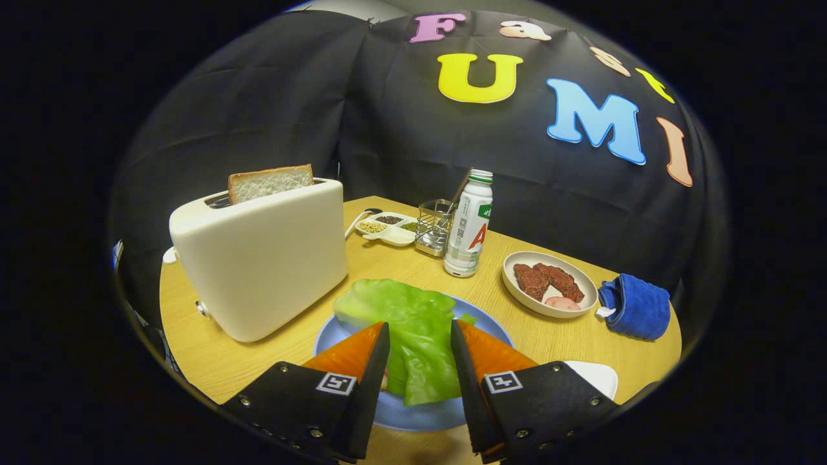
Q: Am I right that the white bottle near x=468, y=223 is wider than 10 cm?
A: no
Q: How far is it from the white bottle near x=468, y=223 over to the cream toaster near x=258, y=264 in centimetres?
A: 28.8 cm
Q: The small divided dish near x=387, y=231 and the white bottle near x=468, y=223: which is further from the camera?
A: the small divided dish
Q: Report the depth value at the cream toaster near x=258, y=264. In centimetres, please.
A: 15.1 cm
